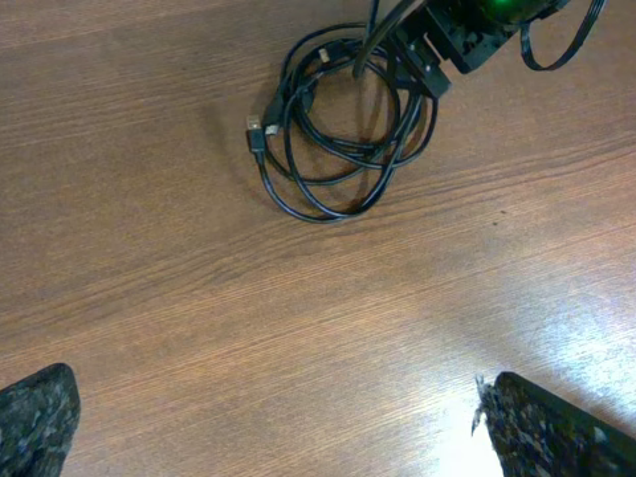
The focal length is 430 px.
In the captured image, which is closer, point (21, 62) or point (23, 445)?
point (23, 445)

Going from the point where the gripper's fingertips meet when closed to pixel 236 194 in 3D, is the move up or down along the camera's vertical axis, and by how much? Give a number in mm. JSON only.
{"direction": "up", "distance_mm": 76}

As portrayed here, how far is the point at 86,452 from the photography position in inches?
13.42

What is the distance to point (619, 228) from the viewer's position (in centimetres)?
47.3

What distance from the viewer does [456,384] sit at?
0.408 meters

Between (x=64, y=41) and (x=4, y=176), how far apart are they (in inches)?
5.71

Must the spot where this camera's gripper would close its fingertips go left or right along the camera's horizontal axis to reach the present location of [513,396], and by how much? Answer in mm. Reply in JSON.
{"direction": "right", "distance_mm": 47}

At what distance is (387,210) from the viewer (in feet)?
1.408

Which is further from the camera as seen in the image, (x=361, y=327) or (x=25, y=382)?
(x=361, y=327)

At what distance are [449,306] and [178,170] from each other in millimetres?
290

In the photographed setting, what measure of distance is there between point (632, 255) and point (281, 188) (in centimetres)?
37.6

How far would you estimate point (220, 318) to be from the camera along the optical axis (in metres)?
0.381

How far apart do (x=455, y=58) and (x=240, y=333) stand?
29.1cm

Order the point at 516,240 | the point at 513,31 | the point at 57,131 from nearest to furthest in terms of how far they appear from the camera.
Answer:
the point at 513,31
the point at 57,131
the point at 516,240

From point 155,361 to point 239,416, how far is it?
0.087 m

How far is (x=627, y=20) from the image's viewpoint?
53.0 centimetres

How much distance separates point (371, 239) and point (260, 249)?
0.108m

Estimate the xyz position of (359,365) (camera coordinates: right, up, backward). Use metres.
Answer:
(0.037, -0.115, -0.395)

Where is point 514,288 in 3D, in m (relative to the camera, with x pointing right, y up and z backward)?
(0.194, -0.049, -0.438)

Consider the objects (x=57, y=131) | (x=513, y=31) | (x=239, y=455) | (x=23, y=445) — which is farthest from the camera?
(x=57, y=131)

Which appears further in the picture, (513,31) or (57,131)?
(57,131)

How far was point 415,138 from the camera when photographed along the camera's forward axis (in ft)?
1.478

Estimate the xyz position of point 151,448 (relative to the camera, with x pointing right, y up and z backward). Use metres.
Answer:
(-0.140, -0.176, -0.351)

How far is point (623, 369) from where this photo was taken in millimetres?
442

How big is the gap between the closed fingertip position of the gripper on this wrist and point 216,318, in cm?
30.0

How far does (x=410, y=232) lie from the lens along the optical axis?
429 mm

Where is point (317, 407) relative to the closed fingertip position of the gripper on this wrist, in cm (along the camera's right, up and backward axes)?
(0.6, -11.6, -28.7)
